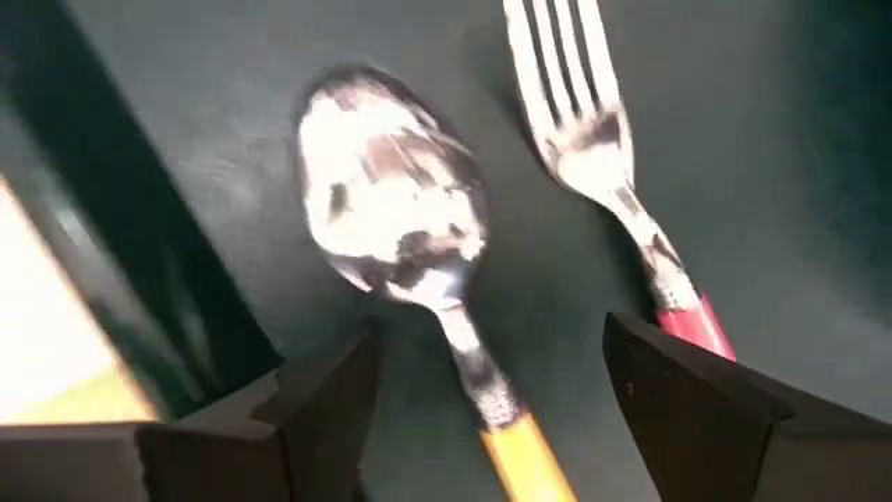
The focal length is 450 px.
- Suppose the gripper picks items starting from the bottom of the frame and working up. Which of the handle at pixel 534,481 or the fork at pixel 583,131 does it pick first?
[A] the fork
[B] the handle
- [B] the handle
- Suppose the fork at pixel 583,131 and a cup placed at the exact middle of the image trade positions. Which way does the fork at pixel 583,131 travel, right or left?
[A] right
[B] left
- [B] left
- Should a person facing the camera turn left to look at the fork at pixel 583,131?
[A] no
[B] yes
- [B] yes
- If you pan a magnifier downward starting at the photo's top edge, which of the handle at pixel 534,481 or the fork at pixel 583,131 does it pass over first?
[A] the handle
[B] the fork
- [B] the fork
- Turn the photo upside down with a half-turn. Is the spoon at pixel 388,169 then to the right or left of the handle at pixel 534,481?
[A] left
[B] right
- [B] right
